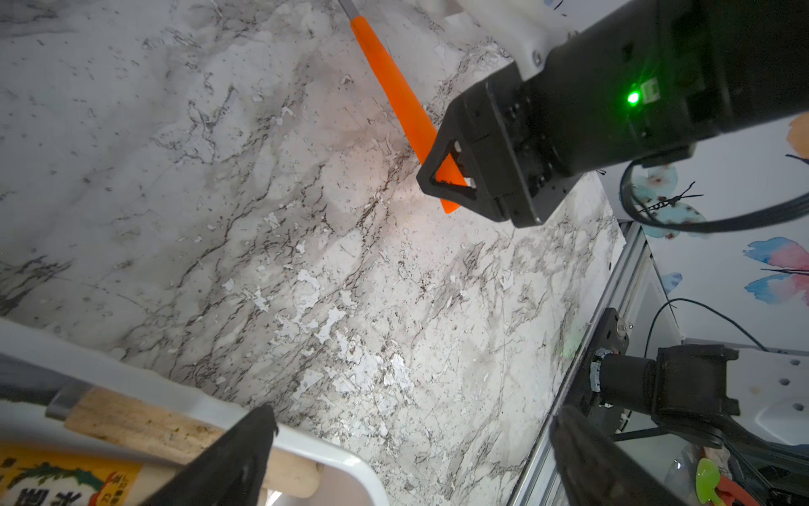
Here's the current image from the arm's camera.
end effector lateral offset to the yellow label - Left by 6 inches.
